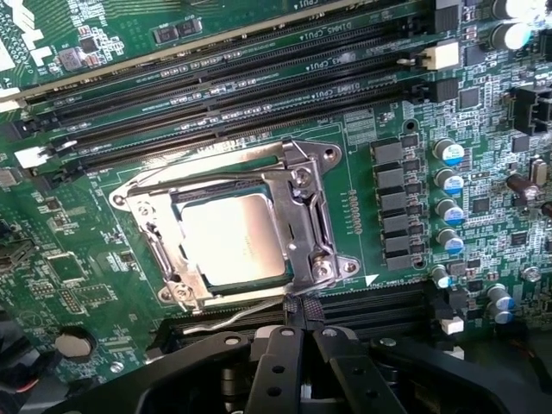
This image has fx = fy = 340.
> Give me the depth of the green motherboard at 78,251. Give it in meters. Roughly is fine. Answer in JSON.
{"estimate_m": 0.17}
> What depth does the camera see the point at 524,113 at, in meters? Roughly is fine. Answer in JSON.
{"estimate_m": 0.12}
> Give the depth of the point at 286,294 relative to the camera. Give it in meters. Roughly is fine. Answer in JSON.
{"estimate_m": 0.16}
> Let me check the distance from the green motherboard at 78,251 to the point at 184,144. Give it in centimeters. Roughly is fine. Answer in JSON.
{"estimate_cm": 8}
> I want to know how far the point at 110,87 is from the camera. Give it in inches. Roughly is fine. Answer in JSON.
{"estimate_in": 5}
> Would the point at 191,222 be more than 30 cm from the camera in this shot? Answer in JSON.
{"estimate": false}
